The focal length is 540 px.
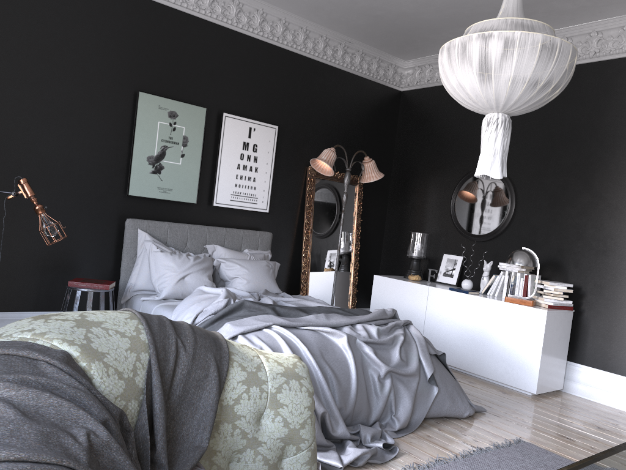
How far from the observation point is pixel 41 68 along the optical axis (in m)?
4.95

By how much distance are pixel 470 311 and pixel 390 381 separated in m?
2.28

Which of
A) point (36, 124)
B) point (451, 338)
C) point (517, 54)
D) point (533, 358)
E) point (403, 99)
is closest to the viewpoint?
point (517, 54)

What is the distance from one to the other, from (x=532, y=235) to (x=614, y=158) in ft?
3.84

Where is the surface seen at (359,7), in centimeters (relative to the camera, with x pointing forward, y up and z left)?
(602, 265, -51)

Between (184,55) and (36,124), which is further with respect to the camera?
(184,55)

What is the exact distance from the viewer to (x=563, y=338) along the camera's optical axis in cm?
561

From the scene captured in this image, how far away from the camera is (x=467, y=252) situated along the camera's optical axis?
6846 mm

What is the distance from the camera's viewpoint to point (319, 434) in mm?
3414

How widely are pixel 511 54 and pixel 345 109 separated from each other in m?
4.52

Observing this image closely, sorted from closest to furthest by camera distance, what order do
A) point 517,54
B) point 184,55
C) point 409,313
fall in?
point 517,54
point 184,55
point 409,313

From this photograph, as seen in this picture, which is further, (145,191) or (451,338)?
(451,338)

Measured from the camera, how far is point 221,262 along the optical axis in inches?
227

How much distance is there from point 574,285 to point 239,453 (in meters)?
5.04

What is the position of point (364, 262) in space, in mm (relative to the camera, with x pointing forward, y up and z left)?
(7794, -244, -734)

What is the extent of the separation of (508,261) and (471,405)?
169cm

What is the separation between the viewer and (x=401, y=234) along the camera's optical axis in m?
7.73

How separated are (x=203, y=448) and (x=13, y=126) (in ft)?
14.5

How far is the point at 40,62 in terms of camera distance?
4.94 metres

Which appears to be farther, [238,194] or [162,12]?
[238,194]

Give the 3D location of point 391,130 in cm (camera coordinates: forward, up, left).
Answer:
(785, 167, -114)

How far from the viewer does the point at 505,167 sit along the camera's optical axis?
322 centimetres

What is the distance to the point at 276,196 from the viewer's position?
22.0 ft
